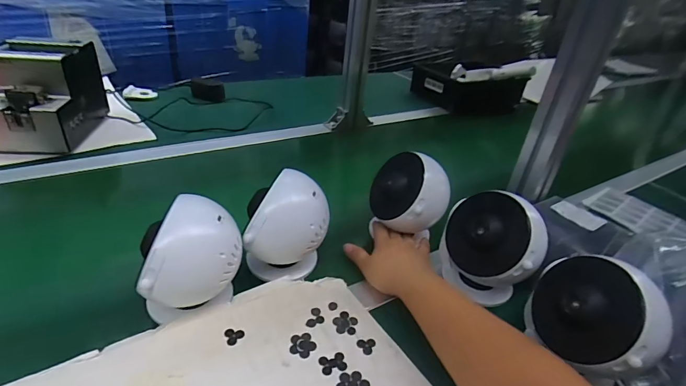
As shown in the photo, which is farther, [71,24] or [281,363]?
[71,24]

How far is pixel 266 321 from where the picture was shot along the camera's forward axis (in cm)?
40.3

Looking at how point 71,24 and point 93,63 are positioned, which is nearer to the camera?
point 93,63

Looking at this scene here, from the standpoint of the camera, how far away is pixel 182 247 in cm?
34.7

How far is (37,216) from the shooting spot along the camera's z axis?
1.007m

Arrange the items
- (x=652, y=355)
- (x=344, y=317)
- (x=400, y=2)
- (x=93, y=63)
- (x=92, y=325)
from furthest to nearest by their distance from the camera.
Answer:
1. (x=400, y=2)
2. (x=92, y=325)
3. (x=93, y=63)
4. (x=344, y=317)
5. (x=652, y=355)

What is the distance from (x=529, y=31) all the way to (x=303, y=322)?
2.174m

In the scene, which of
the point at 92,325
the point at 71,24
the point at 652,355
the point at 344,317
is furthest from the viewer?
the point at 92,325

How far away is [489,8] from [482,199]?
5.052ft

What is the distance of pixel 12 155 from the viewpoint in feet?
2.053

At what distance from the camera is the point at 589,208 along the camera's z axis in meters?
0.701

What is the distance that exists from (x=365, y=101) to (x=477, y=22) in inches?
31.33

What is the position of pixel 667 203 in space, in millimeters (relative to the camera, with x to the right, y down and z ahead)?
(695, 23, 838)

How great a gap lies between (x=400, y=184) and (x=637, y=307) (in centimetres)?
27.3

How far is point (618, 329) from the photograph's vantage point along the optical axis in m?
0.332

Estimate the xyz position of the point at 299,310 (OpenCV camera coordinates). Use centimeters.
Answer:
(-4.7, 12.6, 42.0)

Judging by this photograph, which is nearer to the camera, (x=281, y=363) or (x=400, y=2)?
(x=281, y=363)

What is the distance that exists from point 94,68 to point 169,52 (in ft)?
1.107

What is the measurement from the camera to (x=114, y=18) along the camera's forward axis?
37.45 inches

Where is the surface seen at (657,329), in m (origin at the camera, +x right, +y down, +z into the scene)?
(0.265, 0.115, 0.330)

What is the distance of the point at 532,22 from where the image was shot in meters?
2.009

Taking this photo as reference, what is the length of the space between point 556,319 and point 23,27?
115.3 cm

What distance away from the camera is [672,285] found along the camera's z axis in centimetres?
37.7
